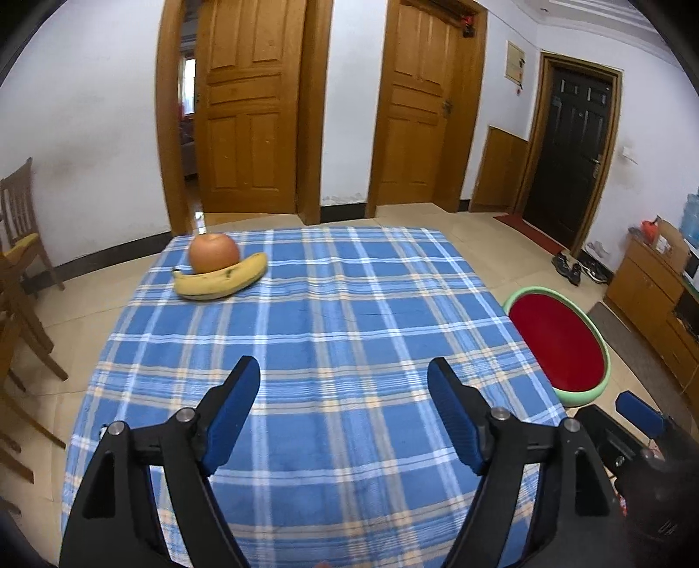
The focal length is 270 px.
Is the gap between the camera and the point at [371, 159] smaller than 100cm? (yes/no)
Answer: No.
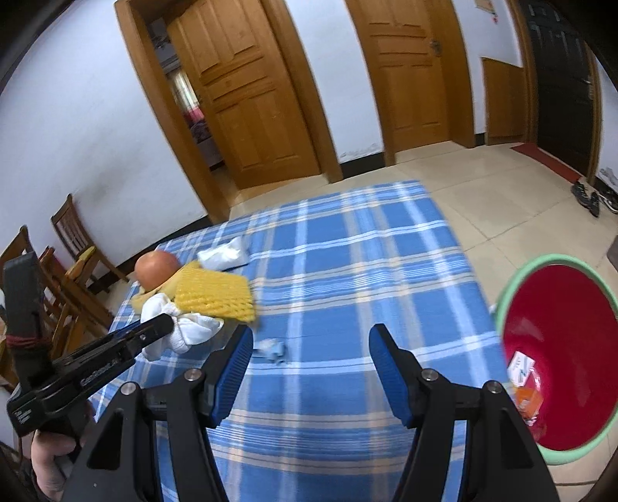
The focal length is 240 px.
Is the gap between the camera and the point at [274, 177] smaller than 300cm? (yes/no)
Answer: Yes.
